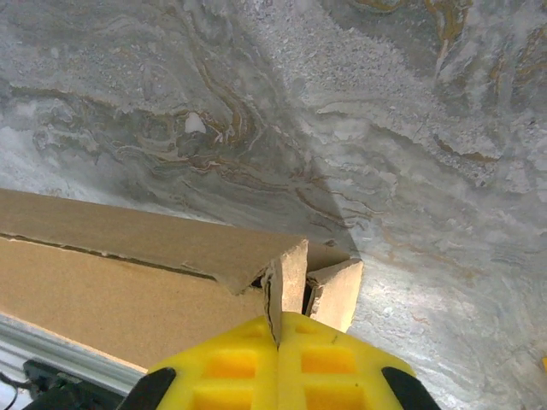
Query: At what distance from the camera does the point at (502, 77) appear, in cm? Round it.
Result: around 19 cm
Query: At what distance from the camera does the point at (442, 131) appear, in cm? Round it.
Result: around 21 cm
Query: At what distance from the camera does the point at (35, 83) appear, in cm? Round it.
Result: around 35 cm
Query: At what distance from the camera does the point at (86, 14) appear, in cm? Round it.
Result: around 30 cm
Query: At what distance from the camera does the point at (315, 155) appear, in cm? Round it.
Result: around 25 cm
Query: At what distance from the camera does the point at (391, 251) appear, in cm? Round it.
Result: around 24 cm
